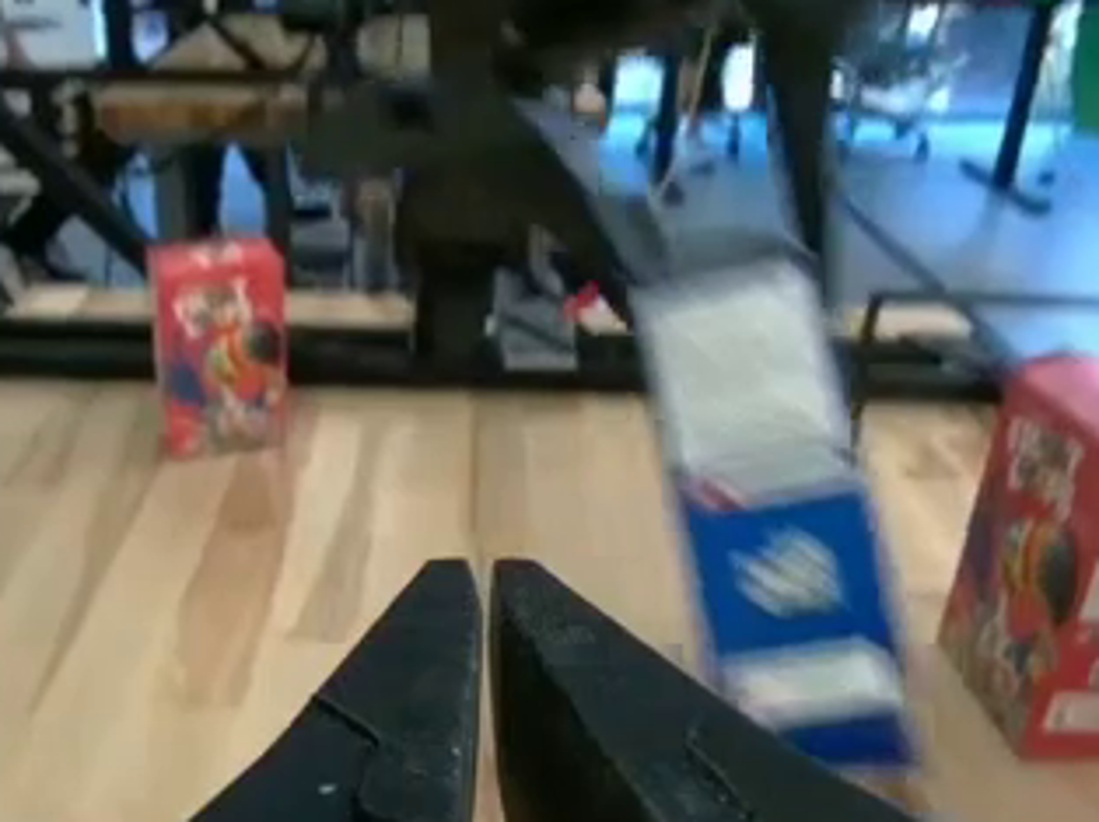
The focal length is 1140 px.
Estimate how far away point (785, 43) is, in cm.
25.0
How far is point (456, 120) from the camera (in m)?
0.28
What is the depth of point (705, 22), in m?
0.26
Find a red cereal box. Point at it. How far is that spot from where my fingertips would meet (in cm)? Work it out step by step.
Where the fingertips would meet: pixel (508, 621), depth ≈ 10.9 cm
Red cereal box: pixel (218, 278), depth ≈ 64.4 cm
Ahead = object depth - fingertip depth = 64.4 - 10.9 = 53.5 cm
Right of the fingertips ≈ -11.2 cm
Down from the fingertips ≈ -10.3 cm
Distance = √(ahead² + right² + down²) = √(53.5² + (-11.2)² + (-10.3)²) = 55.6 cm
